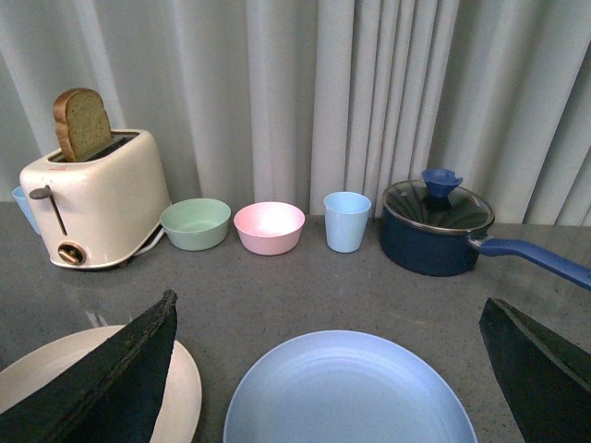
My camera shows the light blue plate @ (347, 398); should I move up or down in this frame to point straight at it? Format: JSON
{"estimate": "down"}
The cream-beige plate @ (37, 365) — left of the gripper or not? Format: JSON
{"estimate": true}
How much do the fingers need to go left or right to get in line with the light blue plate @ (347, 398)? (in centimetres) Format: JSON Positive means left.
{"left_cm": -4.5}
